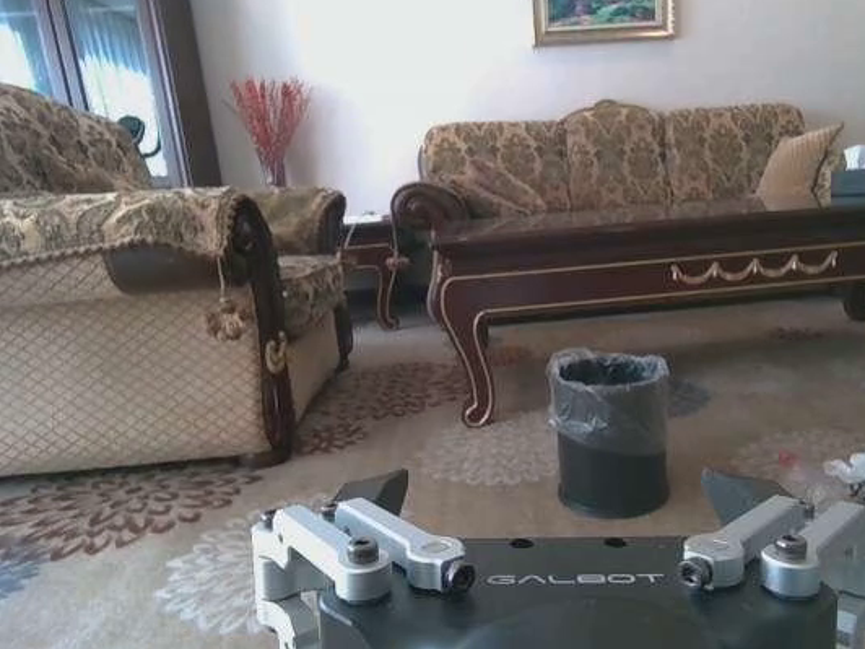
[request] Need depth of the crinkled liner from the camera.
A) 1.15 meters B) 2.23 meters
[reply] A
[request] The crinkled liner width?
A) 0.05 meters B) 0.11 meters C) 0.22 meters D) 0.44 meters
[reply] C
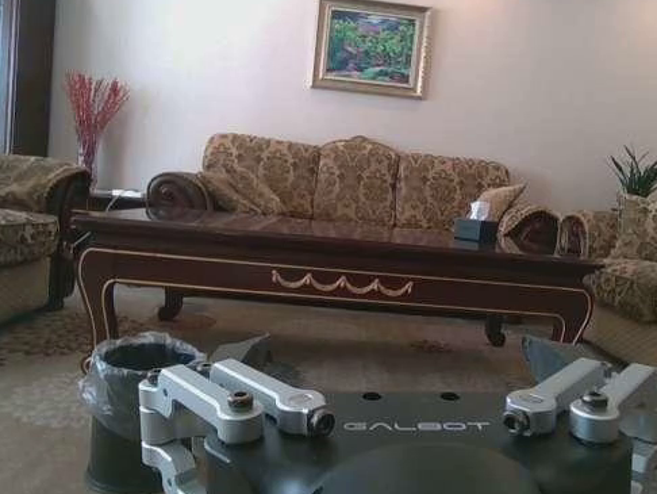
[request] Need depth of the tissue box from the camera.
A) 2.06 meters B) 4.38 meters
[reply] A
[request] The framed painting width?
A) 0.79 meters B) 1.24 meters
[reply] A
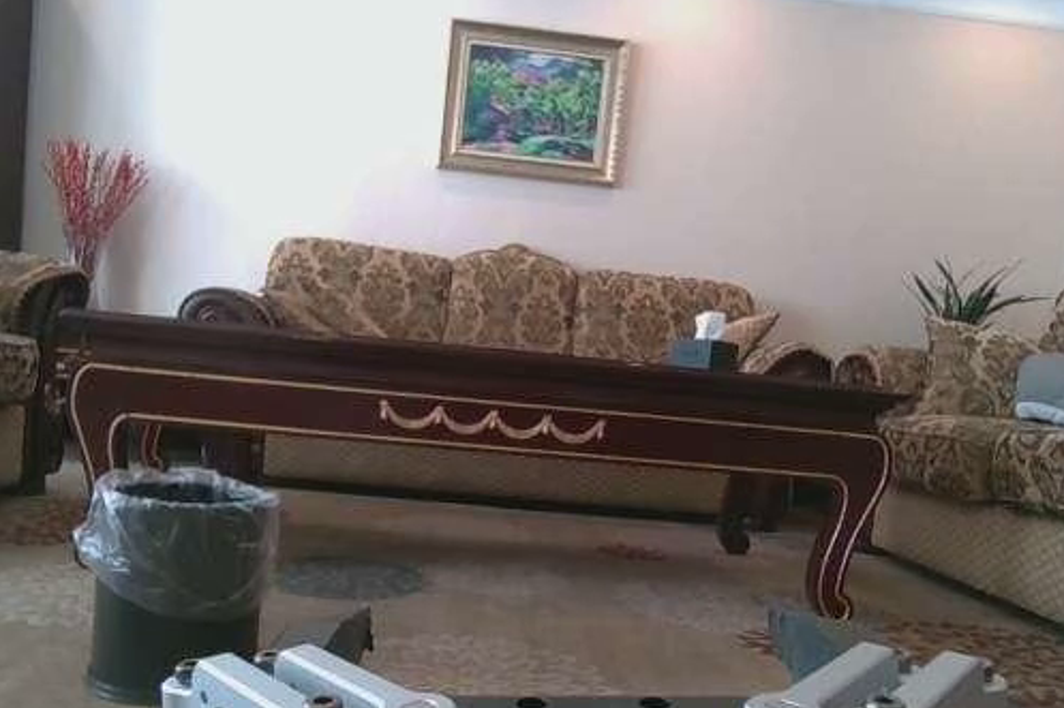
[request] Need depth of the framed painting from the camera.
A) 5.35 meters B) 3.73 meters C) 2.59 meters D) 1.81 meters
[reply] B
